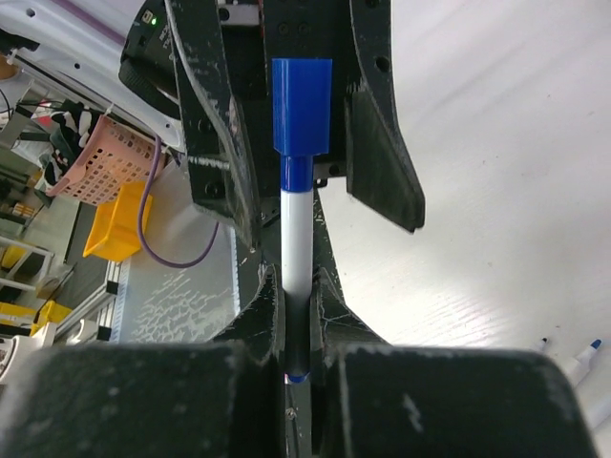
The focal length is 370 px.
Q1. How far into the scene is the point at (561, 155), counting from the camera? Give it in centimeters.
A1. Roughly 31.7 centimetres

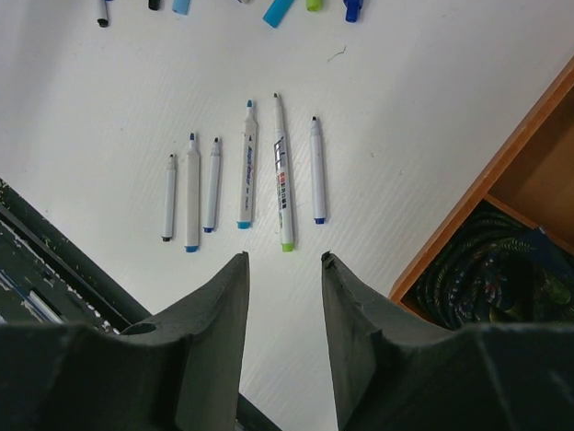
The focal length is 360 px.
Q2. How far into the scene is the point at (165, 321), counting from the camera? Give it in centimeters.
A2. Roughly 7.9 centimetres

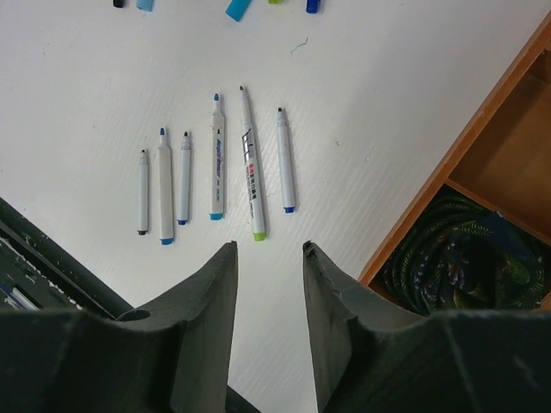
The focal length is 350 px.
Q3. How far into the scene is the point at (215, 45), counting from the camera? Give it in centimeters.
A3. Roughly 30.2 centimetres

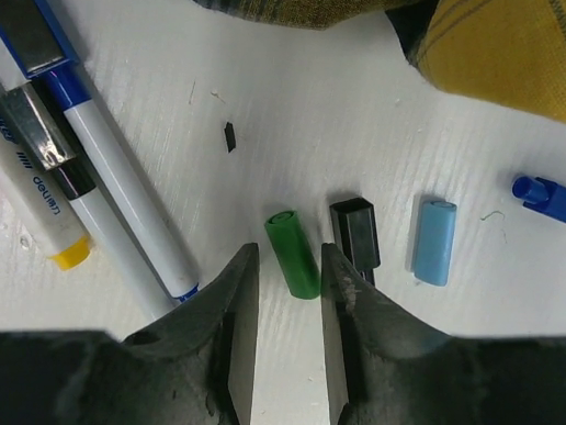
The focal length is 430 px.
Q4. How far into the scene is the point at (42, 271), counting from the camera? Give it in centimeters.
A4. Roughly 14.0 centimetres

